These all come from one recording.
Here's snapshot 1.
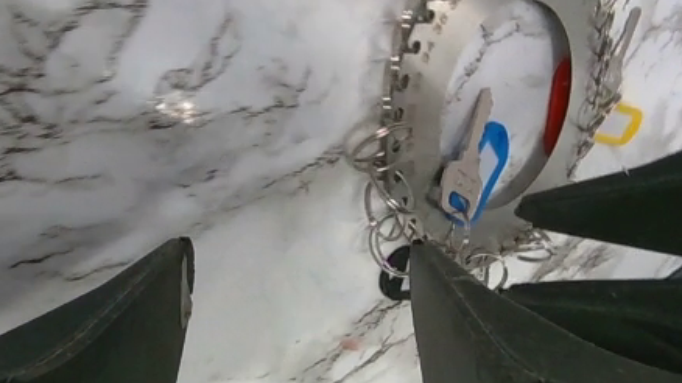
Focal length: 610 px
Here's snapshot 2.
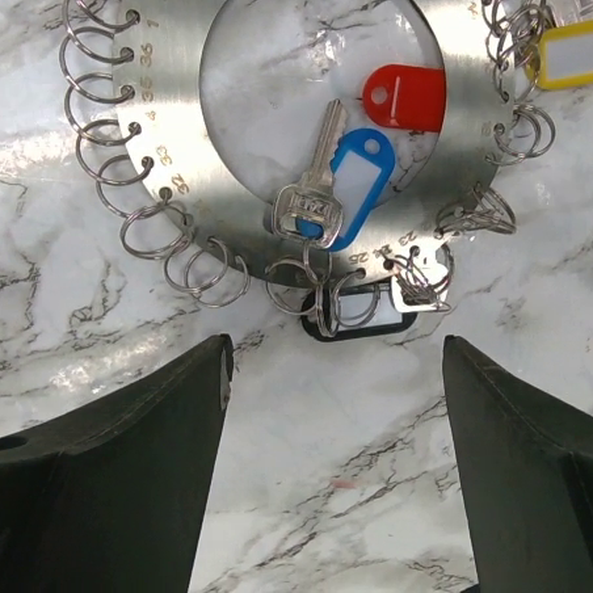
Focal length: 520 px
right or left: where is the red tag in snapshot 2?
right
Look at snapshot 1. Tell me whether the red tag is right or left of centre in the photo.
right
